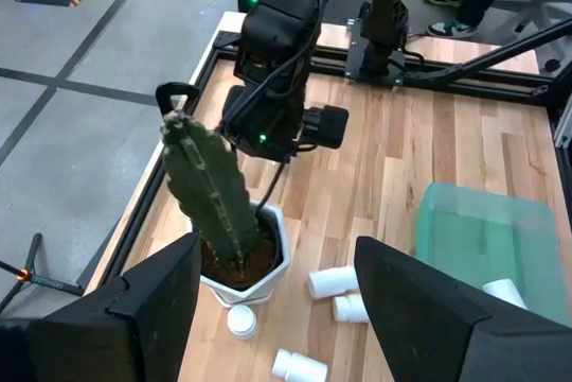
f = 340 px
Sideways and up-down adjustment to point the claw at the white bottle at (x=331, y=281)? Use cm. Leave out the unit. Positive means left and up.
(-11, -25)
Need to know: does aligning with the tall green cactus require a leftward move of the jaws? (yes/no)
yes
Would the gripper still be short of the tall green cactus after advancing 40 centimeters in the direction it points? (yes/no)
no
